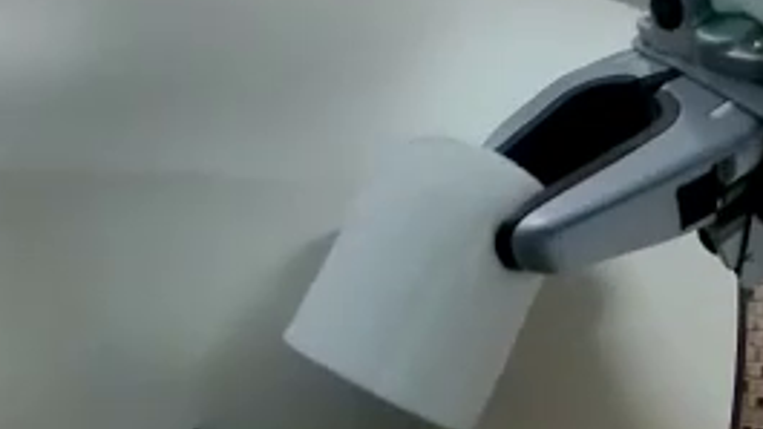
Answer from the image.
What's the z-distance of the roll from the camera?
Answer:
That's 151 millimeters.
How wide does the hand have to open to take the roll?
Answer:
Looks like 79 millimeters.
